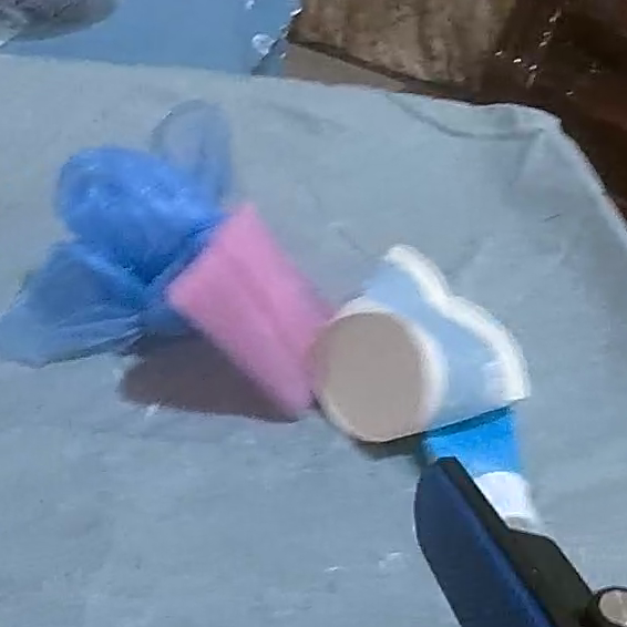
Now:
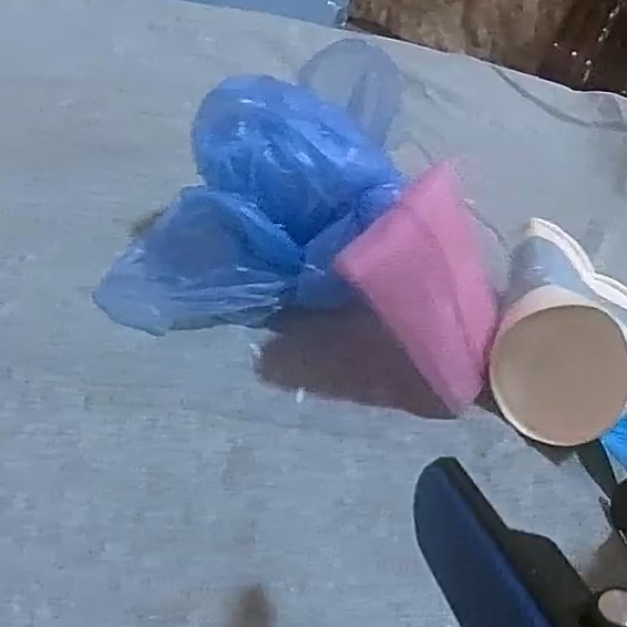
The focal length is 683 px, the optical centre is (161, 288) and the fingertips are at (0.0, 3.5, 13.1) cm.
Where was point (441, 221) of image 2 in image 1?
[250, 254]
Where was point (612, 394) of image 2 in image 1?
[407, 394]
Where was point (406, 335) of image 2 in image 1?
[235, 353]
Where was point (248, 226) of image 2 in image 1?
[101, 271]
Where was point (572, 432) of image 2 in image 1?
[384, 429]
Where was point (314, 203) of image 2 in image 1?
[152, 248]
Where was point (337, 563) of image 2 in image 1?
[171, 545]
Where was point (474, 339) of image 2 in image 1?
[298, 352]
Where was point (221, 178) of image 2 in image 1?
[80, 233]
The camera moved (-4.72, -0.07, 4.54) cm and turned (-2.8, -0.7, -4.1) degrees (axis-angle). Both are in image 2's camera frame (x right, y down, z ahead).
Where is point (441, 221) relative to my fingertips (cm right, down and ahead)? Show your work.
Same point in image 1: (250, 254)
Lens distortion: too large to triangulate
Estimated depth ≈ 17.4 cm
Right of the camera ≈ 7.6 cm
Down from the camera ≈ -1.8 cm
Offset = (right, down, depth) - fingertips = (7.6, -1.8, 17.4) - (0.0, 3.5, 13.1) = (7.6, -5.3, 4.3) cm
Between the fingers? no
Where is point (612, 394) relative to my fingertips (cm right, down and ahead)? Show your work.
Same point in image 1: (407, 394)
Lens distortion: too large to triangulate
Estimated depth ≈ 17.4 cm
Right of the camera ≈ 13.8 cm
Down from the camera ≈ 3.3 cm
Offset = (right, down, depth) - fingertips = (13.8, 3.3, 17.4) - (0.0, 3.5, 13.1) = (13.8, -0.2, 4.3) cm
Between the fingers? no
